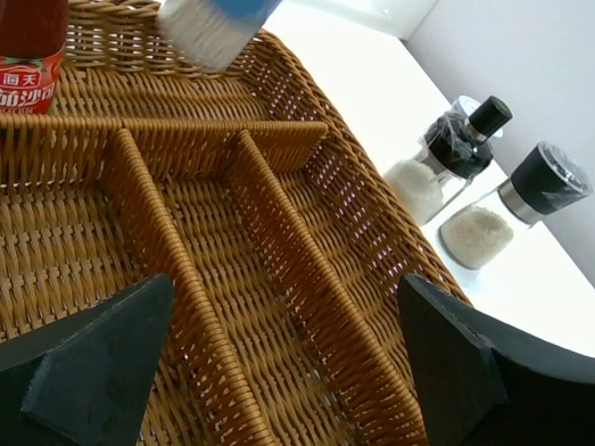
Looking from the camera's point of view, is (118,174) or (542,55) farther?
(542,55)

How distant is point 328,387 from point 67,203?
193 millimetres

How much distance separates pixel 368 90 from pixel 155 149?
38.6 cm

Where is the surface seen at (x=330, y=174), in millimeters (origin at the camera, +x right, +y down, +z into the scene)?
(28, -40, 373)

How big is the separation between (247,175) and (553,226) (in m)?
0.561

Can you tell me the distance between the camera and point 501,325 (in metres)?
0.094

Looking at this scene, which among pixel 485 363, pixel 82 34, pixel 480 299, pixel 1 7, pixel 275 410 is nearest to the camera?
pixel 485 363

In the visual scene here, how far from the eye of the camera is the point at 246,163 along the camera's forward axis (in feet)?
1.004

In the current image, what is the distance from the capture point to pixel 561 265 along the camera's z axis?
0.583 meters

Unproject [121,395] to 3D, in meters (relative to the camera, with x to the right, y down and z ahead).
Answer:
(-0.044, 0.043, 0.108)

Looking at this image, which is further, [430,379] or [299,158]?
[299,158]

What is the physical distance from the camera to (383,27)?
0.792 meters

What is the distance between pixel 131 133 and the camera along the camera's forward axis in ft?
0.839

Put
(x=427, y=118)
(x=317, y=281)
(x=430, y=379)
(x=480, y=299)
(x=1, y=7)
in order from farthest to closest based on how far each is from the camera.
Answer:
(x=427, y=118) → (x=480, y=299) → (x=317, y=281) → (x=1, y=7) → (x=430, y=379)

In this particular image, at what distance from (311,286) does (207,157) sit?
117mm

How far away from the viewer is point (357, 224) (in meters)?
0.359

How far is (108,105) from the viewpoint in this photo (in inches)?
12.97

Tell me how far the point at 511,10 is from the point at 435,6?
0.145 m

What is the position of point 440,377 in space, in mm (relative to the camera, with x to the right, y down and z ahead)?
(34, 36, 103)

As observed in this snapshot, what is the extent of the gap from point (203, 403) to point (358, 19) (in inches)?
27.32

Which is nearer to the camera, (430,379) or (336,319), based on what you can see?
(430,379)

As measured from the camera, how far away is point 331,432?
0.843 ft

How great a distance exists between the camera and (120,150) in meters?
0.249
